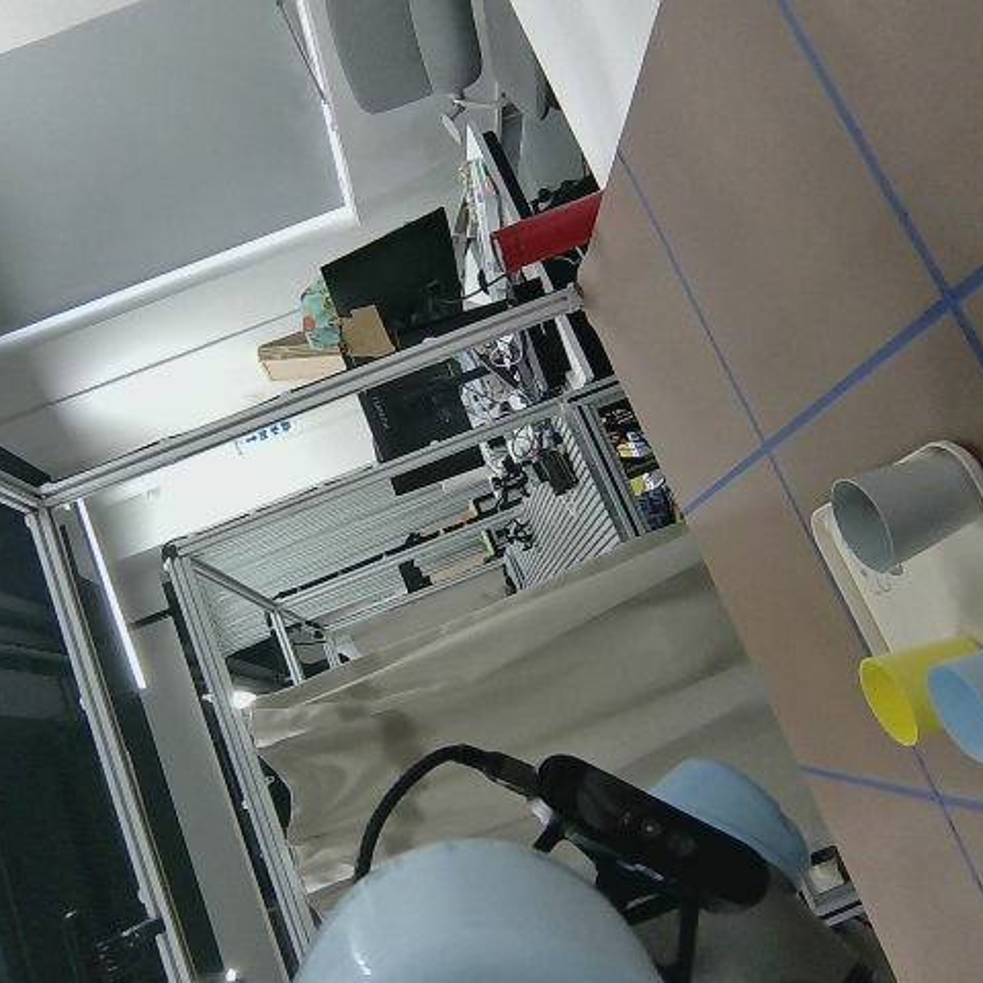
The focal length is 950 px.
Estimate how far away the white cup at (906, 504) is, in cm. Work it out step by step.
Real size ≈ 10.1 cm
Endpoints: (844, 536), (968, 473)
Size in the image = √((968 − 844)² + (536 − 473)²) = 139 px
Distance = focal length × real size / size in the image = 950 × 10.1 / 139 = 69.0 cm
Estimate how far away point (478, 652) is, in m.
1.971
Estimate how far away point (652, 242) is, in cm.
114.1
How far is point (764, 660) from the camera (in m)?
1.331
